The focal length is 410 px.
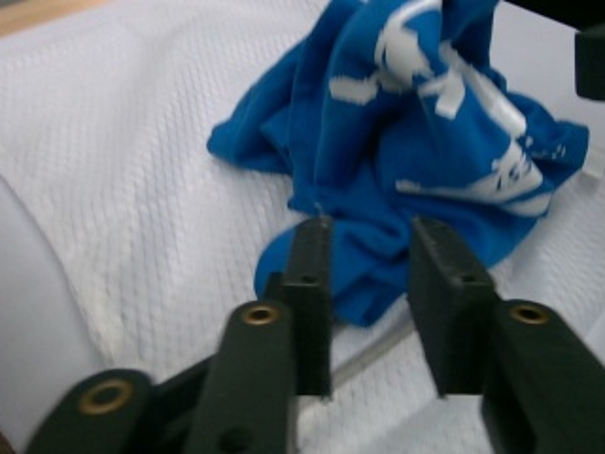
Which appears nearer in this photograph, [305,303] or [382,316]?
[305,303]

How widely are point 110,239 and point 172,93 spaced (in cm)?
11.9

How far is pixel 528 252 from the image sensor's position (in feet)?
0.660

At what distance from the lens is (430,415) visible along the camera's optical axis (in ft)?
0.522

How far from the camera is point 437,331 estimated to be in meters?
0.079

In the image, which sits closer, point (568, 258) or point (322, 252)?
point (322, 252)

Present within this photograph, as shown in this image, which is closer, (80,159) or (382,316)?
(382,316)

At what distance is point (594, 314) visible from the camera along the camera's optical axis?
180mm

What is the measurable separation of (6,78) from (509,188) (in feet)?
1.075

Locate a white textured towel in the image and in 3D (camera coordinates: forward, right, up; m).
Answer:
(118, 171), at (0.235, -0.103, 0.031)

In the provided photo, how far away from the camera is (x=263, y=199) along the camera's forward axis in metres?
0.225

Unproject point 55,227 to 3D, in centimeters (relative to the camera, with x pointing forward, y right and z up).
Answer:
(21.5, -12.5, 0.0)

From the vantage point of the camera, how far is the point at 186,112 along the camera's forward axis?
10.49 inches

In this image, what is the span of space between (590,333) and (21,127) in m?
0.334

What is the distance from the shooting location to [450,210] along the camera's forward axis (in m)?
0.175

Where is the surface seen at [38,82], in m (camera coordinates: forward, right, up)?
(0.290, -0.180, 0.099)

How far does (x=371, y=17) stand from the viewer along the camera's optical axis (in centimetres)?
14.7

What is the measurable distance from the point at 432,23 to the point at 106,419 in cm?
15.1
